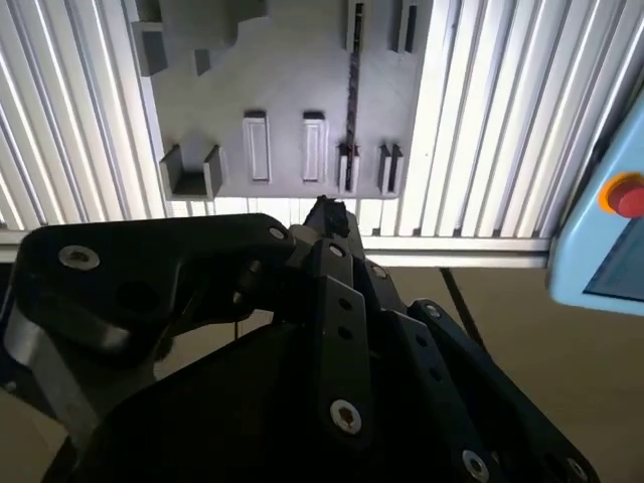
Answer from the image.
1. Quick one: depth of the point at (x=543, y=359)? Round it. Write numbers in words.
one hundred fifty-one centimetres
2. Quick one: depth of the grey moulded tray at pixel (x=283, y=70)? Round it. Write numbers in words.
thirty centimetres
3. Quick one: depth of the red button at pixel (x=624, y=196)? Round it. Write numbers in words.
thirty-one centimetres
4. Quick one: depth of the point at (x=458, y=309)? Round it. Write numbers in words.
one hundred one centimetres
